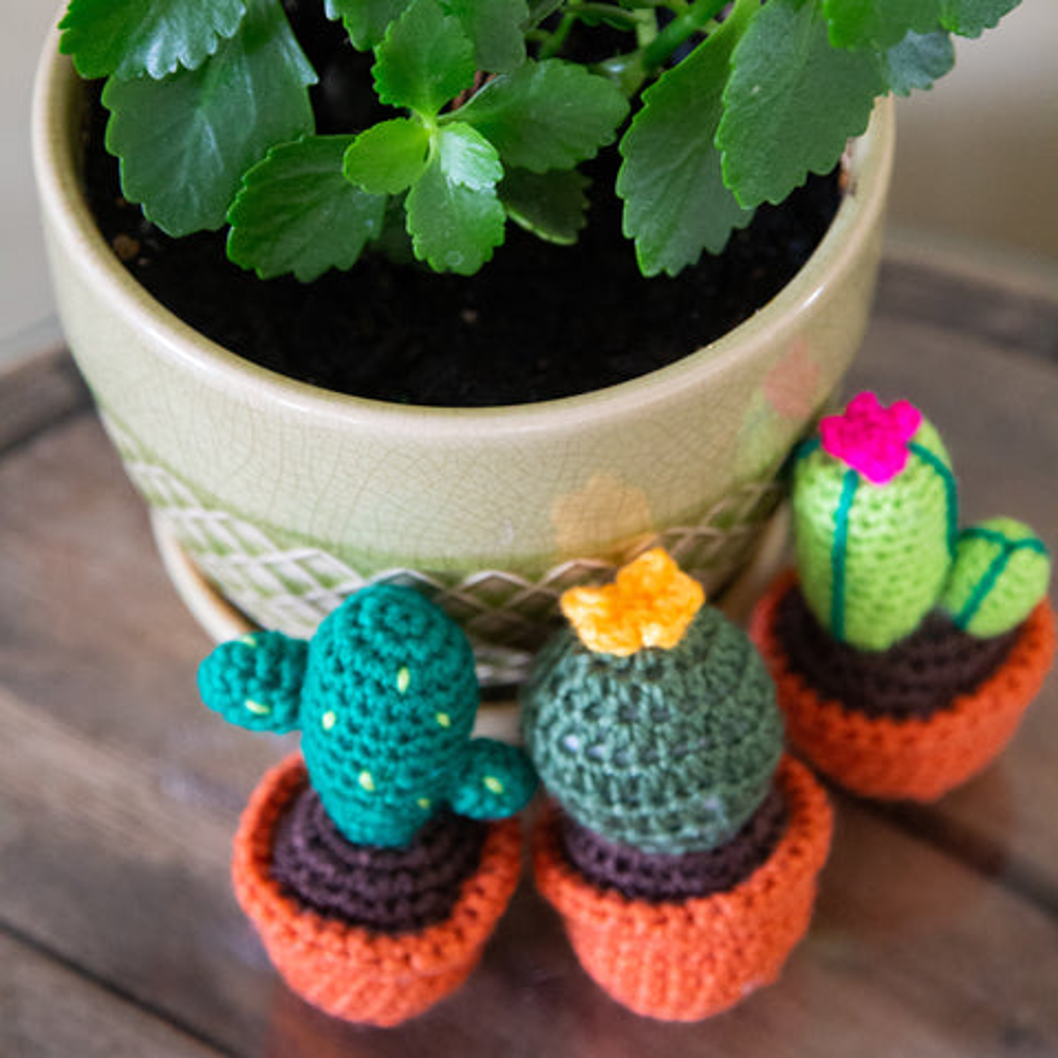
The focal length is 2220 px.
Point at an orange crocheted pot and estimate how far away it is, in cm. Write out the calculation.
Pixel: (699, 926)
Edge pixels: (578, 957), (816, 878)
Size in the image = sqrt((816 - 578)**2 + (957 - 878)**2) = 251 px
Actual size ~ 4.7 cm
Depth = focal length * actual size / size in the image = 2220 * 4.7 / 251 = 41.6 cm
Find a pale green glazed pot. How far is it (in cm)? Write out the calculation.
Pixel: (450, 470)
Edge pixels: (106, 424), (787, 444)
Size in the image = sqrt((787 - 106)**2 + (444 - 424)**2) = 681 px
Actual size ~ 12.0 cm
Depth = focal length * actual size / size in the image = 2220 * 12.0 / 681 = 39.1 cm
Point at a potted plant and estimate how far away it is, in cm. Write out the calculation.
Pixel: (668, 799)
Edge pixels: (624, 569), (708, 1015)
Size in the image = sqrt((708 - 624)**2 + (1015 - 569)**2) = 454 px
Actual size ~ 8.3 cm
Depth = focal length * actual size / size in the image = 2220 * 8.3 / 454 = 40.6 cm
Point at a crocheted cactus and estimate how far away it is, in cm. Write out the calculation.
Pixel: (375, 713)
Edge pixels: (230, 642), (525, 801)
Size in the image = sqrt((525 - 230)**2 + (801 - 642)**2) = 335 px
Actual size ~ 6.0 cm
Depth = focal length * actual size / size in the image = 2220 * 6.0 / 335 = 39.8 cm
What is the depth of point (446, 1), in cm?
37.1
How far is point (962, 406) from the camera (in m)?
0.53
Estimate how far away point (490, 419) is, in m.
0.37
